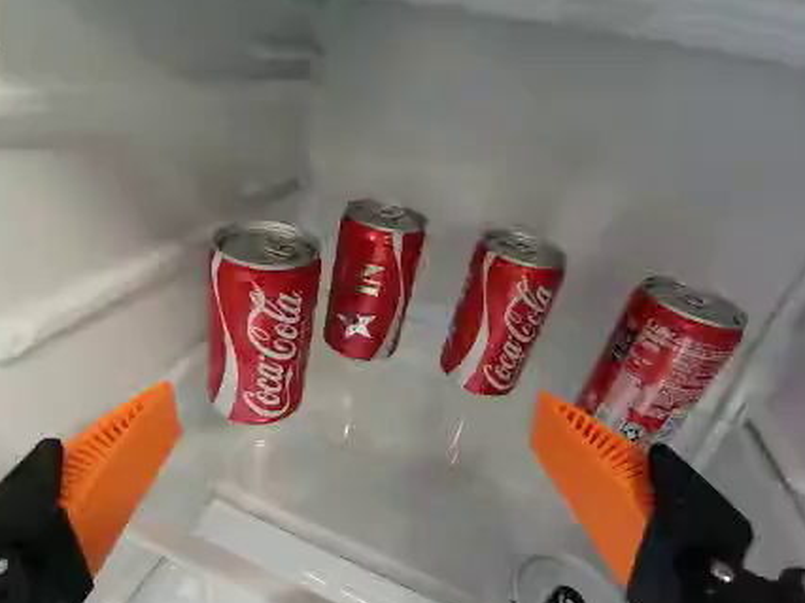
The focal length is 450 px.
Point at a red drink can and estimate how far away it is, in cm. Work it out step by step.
Location: (380, 242)
Edge pixels: (332, 271), (411, 290)
Span in pixels = sqrt((411 - 332)^2 + (290 - 271)^2) = 81 px
Real span: about 5.4 cm
Distance from the camera = focal length * real span / span in pixels = 450 * 5.4 / 81 = 30.0 cm
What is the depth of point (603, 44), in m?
0.283
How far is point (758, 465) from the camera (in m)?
0.304
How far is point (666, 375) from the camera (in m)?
0.248
